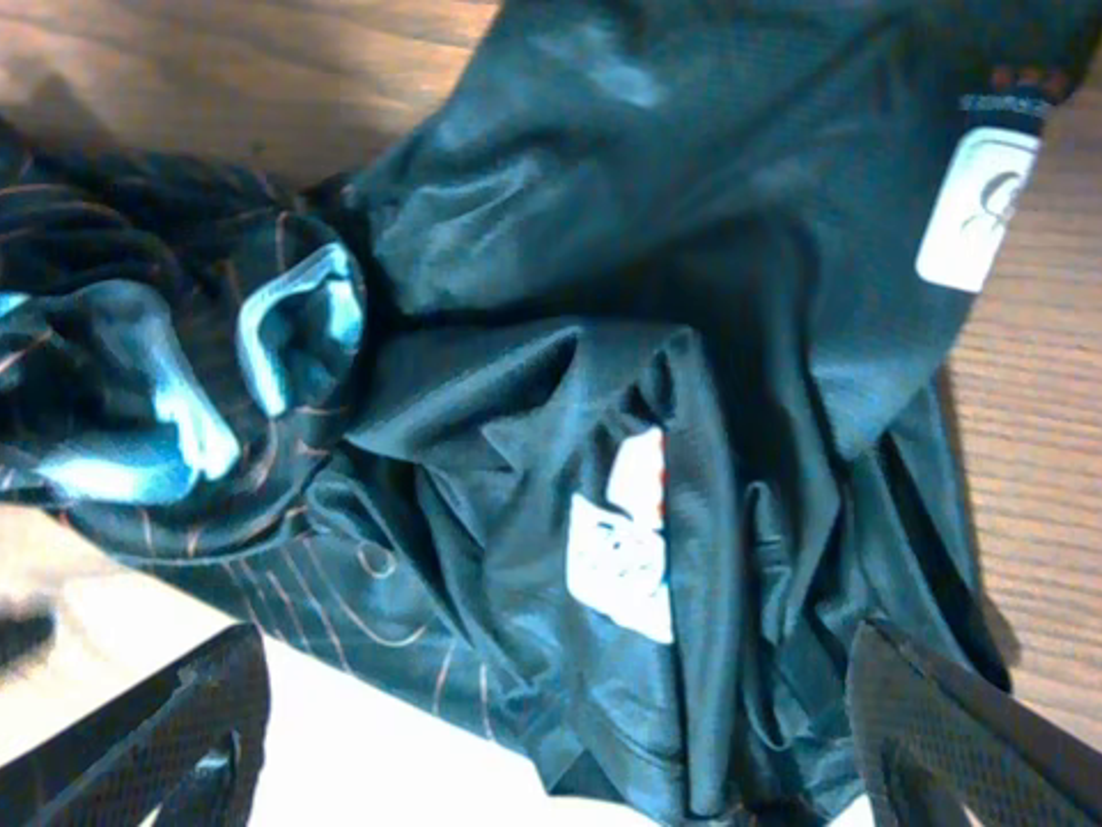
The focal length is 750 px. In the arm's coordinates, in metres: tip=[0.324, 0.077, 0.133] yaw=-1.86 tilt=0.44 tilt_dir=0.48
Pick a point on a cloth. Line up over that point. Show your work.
Cloth: pixel (577, 504)
Where the gripper would land: (681, 502)
Gap right in the image ≈ -0.028 m
Gap up in the image ≈ -0.003 m
Image right, in the arm's axes = (cos(yaw), sin(yaw)) = (cos(-1.86), sin(-1.86)) = (-0.285, -0.958)
Image up, in the arm's axes = (-sin(yaw), cos(yaw)) = (0.958, -0.285)
Move = gap right * image right + gap up * image up = -0.028 * (-0.285, -0.958) + (-0.003) * (0.958, -0.285) = (0.005, 0.028) m
New position = tip + move = (0.324, 0.077) + (0.005, 0.028) = (0.329, 0.105) m
Distance to move = sqrt(0.005^2 + 0.028^2) = 0.028 m
Lined up to begin with (within 0.02 m)? 0.028 >= 0.02, so no
